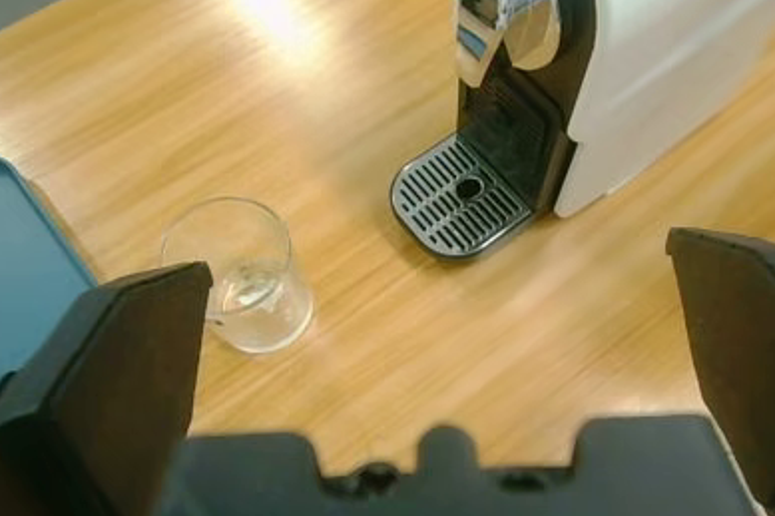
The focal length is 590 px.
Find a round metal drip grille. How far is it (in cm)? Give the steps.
Position in the image: (449, 198)
Endpoints: (412, 161), (493, 242)
Span in the image = sqrt((493 - 412)^2 + (242 - 161)^2) = 115 px
Real span ≈ 8.1 cm
Depth = focal length * real span / span in the image = 590 * 8.1 / 115 = 41.6 cm
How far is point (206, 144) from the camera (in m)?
0.447
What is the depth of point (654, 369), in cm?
38.8
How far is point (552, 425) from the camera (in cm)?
37.4
